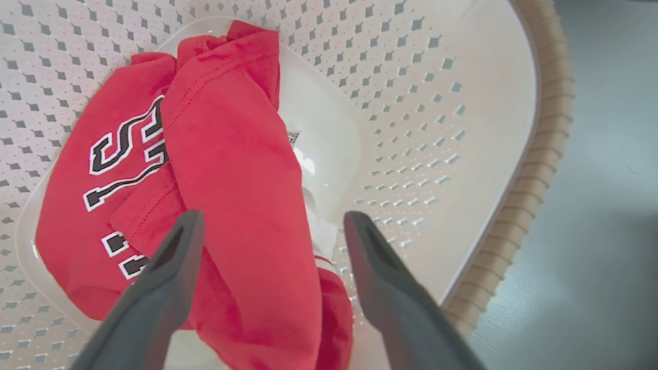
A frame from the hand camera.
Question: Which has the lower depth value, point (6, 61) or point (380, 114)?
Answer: Point (6, 61).

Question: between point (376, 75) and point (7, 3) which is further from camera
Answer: Point (376, 75).

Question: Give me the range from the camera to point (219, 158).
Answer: Around 20.3 cm.

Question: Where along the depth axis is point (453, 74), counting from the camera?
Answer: Around 19.2 cm.

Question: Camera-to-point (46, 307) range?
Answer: Around 20.2 cm.

